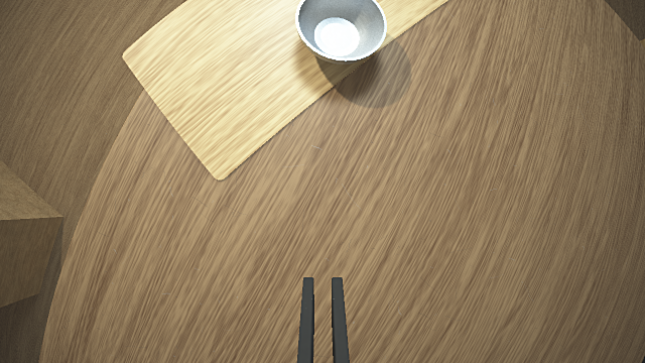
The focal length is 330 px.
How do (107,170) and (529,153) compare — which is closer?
(107,170)

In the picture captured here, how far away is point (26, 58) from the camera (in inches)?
39.79

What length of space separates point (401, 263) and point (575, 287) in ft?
1.106

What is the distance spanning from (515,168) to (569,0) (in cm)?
41.0

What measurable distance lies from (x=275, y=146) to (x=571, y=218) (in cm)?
46.6

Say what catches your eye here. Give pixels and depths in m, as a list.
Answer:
- bowl (341, 28): 0.387 m

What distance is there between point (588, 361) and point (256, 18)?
80.8 centimetres

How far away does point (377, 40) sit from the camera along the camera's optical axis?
362mm

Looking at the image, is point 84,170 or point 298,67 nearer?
point 298,67

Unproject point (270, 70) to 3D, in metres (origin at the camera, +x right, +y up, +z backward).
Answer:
(-0.063, 0.134, -0.378)

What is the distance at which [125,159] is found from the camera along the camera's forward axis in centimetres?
35.5

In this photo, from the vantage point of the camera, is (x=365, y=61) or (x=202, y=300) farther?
(x=365, y=61)

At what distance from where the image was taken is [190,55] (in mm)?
369

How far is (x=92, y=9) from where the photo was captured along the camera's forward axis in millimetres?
1060

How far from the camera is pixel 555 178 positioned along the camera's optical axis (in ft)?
1.372

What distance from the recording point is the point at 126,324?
1.120 feet

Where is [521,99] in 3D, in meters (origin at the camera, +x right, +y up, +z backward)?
(0.297, 0.123, -0.418)

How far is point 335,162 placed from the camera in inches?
15.04
